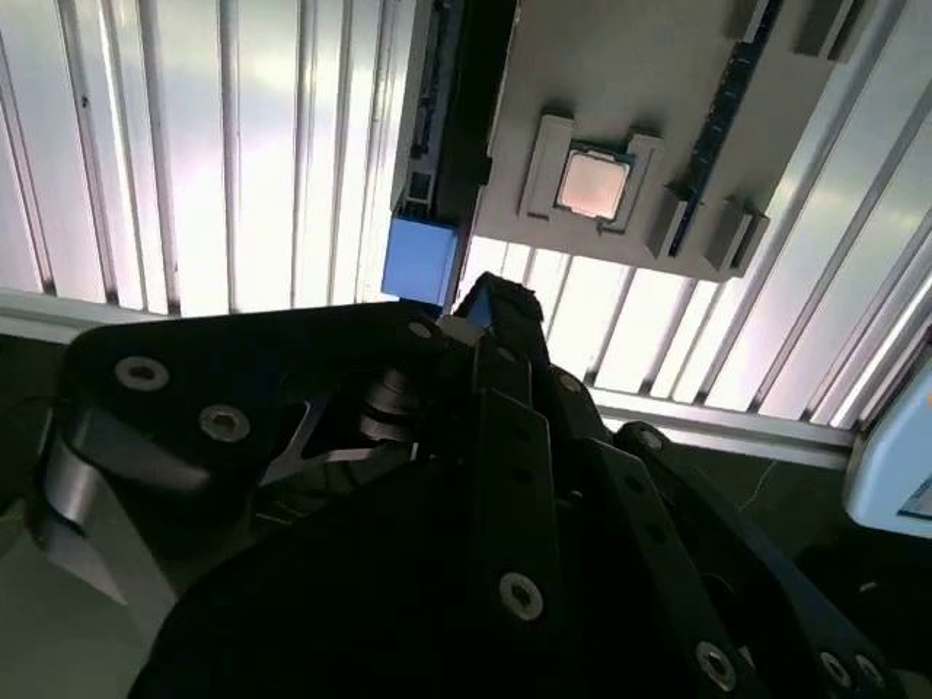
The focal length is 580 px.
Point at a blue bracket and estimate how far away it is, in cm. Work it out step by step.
Location: (423, 258)
Edges: (386, 255), (452, 266)
Span in pixels = √((452 - 386)² + (266 - 255)²) = 67 px
Physical span ≈ 2.1 cm
Distance = focal length × physical span / span in pixels = 580 × 2.1 / 67 = 18.2 cm
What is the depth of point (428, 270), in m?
0.181
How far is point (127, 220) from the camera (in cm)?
34.6
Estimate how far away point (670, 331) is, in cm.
37.5
